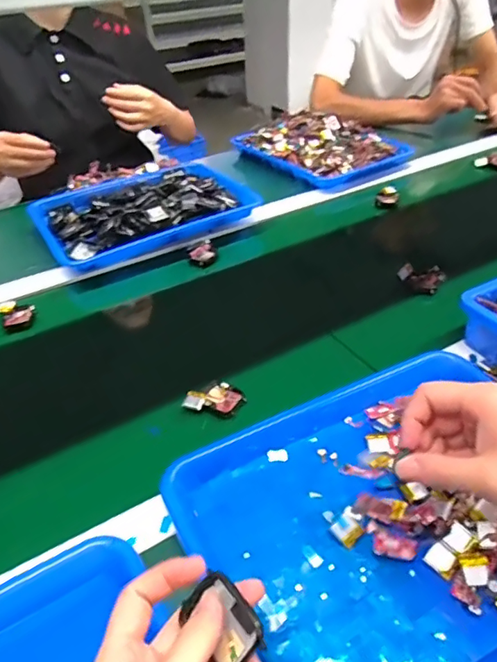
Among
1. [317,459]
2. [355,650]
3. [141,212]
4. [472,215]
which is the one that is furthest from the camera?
[472,215]

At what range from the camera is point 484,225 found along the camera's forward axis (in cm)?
134.6

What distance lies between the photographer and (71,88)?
102.1cm

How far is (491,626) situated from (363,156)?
76.7cm

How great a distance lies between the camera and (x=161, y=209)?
0.769 meters

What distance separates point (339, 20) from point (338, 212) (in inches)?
22.50

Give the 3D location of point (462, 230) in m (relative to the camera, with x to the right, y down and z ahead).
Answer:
(0.573, -0.268, 1.363)

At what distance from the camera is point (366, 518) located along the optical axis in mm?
405

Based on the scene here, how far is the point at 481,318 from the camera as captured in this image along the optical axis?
531mm

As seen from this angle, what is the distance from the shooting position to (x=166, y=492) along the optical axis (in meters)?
0.412

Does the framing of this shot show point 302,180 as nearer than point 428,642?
No

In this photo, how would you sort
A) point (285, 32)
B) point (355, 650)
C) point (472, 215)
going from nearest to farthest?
point (355, 650)
point (472, 215)
point (285, 32)

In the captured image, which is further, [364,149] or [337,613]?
[364,149]

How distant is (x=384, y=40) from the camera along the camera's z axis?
3.945ft

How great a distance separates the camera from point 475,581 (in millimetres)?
365

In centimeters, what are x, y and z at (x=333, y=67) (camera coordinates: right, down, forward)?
(20.0, -62.0, 119.9)

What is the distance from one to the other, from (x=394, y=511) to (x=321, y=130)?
2.627ft

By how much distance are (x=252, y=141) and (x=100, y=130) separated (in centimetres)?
31.9

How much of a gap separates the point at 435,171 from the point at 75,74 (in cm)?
92.4

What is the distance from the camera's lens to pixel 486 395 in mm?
321

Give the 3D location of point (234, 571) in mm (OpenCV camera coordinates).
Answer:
(-11, 181, 383)

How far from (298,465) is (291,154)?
68.4 cm

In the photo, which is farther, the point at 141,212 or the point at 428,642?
the point at 141,212
